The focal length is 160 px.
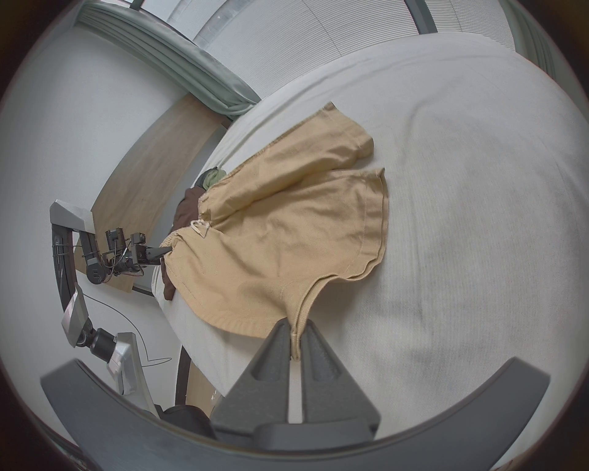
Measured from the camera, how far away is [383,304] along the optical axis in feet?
0.40

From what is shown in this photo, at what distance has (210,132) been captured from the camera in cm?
102.2

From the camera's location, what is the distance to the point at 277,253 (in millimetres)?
207

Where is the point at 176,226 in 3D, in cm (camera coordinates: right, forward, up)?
(-43.9, 51.0, 3.6)

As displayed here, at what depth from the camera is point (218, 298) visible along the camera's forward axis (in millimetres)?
214

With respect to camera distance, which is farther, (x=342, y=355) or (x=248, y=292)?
(x=248, y=292)

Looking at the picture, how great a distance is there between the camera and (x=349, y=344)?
0.401 ft

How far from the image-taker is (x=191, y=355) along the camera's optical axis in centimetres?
25.1

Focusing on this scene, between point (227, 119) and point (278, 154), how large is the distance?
1314 millimetres

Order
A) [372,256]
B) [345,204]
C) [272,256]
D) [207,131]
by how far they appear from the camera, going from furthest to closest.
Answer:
[207,131] → [272,256] → [345,204] → [372,256]

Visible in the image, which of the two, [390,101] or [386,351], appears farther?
[390,101]

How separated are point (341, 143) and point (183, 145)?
3.890 ft

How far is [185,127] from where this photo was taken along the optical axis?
875mm

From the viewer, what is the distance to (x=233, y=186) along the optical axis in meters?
0.32

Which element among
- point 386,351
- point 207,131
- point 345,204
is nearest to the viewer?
point 386,351

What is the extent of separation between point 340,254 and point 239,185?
0.25 m

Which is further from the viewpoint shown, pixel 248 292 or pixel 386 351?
pixel 248 292

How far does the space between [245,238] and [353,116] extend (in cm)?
30.2

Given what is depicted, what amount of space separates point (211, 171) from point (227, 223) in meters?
0.36

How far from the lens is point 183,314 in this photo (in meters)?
0.33

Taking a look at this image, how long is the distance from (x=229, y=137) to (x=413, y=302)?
1.18 metres

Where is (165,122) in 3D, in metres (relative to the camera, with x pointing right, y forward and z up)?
(-0.889, 0.758, 0.786)

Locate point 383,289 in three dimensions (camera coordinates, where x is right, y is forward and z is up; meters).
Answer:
(0.080, 0.126, -0.048)
